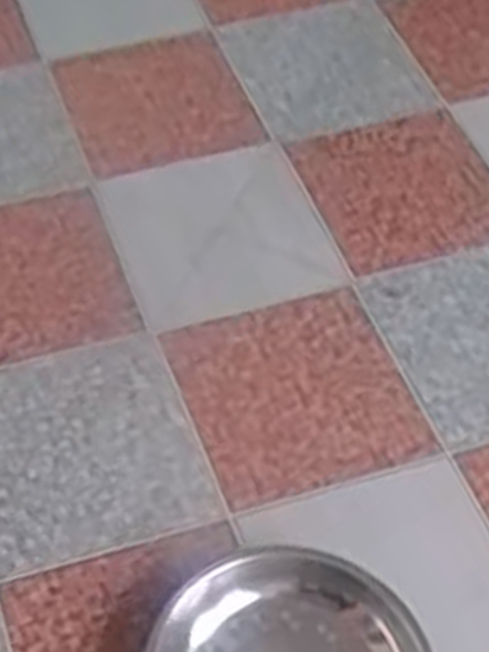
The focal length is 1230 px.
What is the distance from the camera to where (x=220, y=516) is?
37.60 inches

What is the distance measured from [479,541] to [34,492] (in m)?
0.35

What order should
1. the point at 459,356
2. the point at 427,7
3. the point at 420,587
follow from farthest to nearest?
1. the point at 427,7
2. the point at 459,356
3. the point at 420,587

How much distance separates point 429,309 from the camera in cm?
109.2

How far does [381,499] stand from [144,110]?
1.573ft

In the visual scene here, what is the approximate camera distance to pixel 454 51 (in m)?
1.30

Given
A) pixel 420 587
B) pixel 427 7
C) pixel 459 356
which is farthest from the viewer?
pixel 427 7

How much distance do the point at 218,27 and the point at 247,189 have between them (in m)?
0.23

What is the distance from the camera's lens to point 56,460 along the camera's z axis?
38.81 inches

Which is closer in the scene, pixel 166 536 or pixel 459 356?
pixel 166 536

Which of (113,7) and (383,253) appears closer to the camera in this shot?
(383,253)

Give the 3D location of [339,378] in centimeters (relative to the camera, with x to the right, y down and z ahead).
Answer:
(7.9, 4.3, 104.5)

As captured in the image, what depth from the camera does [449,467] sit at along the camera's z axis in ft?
3.29

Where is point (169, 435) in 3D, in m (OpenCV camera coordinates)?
(-0.062, 0.089, 1.004)

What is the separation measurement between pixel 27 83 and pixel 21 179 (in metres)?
0.14

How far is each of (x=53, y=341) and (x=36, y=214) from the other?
148 millimetres

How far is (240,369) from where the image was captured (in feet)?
3.44

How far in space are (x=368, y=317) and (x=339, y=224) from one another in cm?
10.7

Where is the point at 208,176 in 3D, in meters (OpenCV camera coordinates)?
(-0.035, -0.146, 1.187)

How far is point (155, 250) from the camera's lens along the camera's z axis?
1115mm

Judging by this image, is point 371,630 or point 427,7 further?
point 427,7

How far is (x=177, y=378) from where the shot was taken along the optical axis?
1041 millimetres

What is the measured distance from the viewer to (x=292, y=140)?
120.8cm
